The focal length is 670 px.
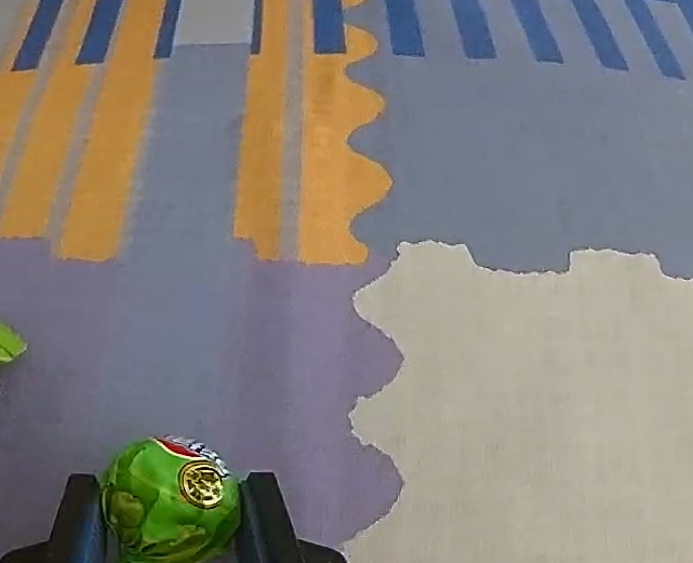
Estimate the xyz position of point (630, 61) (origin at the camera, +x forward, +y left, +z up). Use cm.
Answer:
(19.9, -9.8, 7.1)

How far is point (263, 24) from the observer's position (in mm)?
200

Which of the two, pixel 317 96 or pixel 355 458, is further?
pixel 317 96

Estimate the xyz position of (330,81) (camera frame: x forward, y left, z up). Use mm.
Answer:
(186, 3, 57)

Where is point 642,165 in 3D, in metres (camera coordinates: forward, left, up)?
(0.176, -0.087, 0.033)

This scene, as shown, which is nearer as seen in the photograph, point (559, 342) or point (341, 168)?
point (559, 342)

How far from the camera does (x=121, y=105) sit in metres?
0.18

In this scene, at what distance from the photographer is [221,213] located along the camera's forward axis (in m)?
0.16

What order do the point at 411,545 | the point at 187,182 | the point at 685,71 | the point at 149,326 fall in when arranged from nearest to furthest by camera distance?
the point at 411,545 < the point at 149,326 < the point at 187,182 < the point at 685,71

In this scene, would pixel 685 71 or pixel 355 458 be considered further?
pixel 685 71

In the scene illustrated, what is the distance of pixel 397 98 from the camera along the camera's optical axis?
18.4cm

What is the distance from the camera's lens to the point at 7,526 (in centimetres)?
11.9

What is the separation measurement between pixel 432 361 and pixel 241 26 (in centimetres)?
12.2

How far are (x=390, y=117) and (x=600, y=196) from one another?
0.200ft

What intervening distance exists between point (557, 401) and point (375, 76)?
0.10m

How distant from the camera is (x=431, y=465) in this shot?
133mm

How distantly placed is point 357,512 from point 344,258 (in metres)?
0.06

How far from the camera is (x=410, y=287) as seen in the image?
153 mm

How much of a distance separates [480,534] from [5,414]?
106mm

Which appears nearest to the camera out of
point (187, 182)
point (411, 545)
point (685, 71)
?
point (411, 545)

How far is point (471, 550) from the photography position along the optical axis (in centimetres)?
12.4

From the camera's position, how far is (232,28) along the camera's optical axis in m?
0.20

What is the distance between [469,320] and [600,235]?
0.04m
